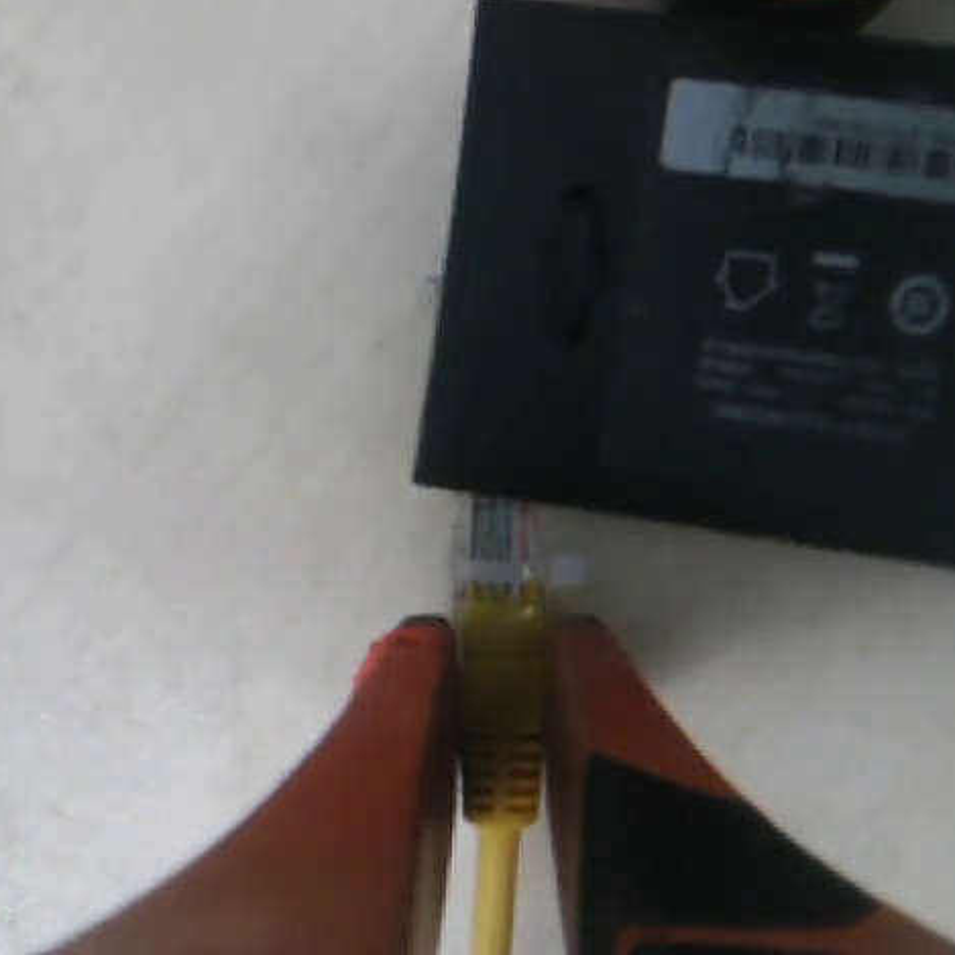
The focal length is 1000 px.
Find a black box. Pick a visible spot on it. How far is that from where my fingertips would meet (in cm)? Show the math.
Where the fingertips would meet: at (507, 688), depth ≈ 12.0 cm
Black box: at (803, 324), depth ≈ 10.5 cm
Forward = object depth - fingertip depth = 10.5 - 12.0 = -1.5 cm
Right of the fingertips ≈ 3.1 cm
Down from the fingertips ≈ -4.2 cm
Straight-line distance = √(forward² + right² + down²) = √((-1.5)² + 3.1² + (-4.2)²) = 5.4 cm
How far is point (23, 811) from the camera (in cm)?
13.8
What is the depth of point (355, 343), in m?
0.132
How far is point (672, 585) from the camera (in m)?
0.134
